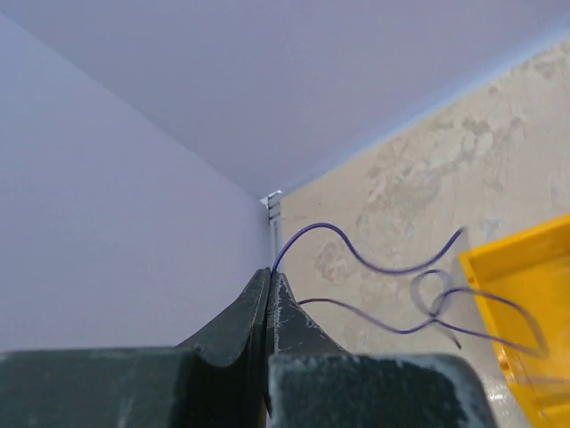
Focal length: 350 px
Input: Which is closer: the spot at (396, 178), the spot at (44, 251)?
(A) the spot at (44, 251) (B) the spot at (396, 178)
Output: A
Input: Which is closer: the spot at (178, 16), the yellow bin at (548, 267)?
(A) the spot at (178, 16) (B) the yellow bin at (548, 267)
Output: B
Input: Which is closer: the spot at (333, 185), the spot at (53, 251)?
(A) the spot at (333, 185) (B) the spot at (53, 251)
Output: B
Input: Say the depth of the spot at (32, 188).
(A) 4244 millimetres (B) 911 millimetres (C) 1966 millimetres (D) 422 millimetres
Output: D
Input: Between the yellow bin at (548, 267) and the spot at (53, 251), how far is it?
(A) 1256 millimetres (B) 856 millimetres (C) 583 millimetres
Output: C
Input: Please give distance of the spot at (178, 16) from the spot at (333, 185).
(A) 389 millimetres (B) 831 millimetres
Output: A
Input: Give the 3D distance separating the spot at (396, 178) and the spot at (65, 275).
(A) 288 millimetres (B) 508 millimetres
Output: B
Input: From this vantage point, how far off is the spot at (65, 275)?
(A) 410 millimetres (B) 799 millimetres (C) 211 millimetres (D) 1555 millimetres
Output: A
